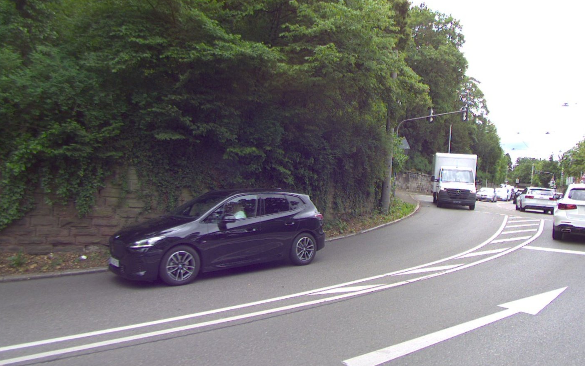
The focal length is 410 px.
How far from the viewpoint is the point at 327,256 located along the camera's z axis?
8.83 m

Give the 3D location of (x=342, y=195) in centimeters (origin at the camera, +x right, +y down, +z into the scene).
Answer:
(182, 41, 1461)

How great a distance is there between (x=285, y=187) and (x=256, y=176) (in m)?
1.16

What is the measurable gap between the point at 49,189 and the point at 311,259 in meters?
5.56

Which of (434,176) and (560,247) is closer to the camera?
(560,247)

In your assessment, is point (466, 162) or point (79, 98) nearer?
point (79, 98)

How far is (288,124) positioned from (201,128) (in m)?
2.92

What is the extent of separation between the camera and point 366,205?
1632 centimetres

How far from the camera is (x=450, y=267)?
764cm

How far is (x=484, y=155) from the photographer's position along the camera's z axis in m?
73.6

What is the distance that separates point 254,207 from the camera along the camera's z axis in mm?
8421

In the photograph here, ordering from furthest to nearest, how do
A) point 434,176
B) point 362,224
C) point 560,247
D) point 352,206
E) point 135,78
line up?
point 434,176
point 352,206
point 362,224
point 560,247
point 135,78

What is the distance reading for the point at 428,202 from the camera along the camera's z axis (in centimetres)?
2277

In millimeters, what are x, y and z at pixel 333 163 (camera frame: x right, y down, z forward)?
(1385, -624, 13646)

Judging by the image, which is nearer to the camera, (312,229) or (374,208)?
(312,229)

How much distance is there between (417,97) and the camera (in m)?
14.2

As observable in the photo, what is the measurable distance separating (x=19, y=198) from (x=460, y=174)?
69.0 feet

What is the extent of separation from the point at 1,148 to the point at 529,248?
11.7m

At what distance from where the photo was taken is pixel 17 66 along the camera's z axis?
349 inches

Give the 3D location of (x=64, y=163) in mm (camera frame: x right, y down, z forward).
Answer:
(-4614, -380, 8504)

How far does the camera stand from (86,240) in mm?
8979

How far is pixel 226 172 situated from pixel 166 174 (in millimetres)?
1565

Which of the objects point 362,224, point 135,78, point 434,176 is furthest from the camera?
point 434,176
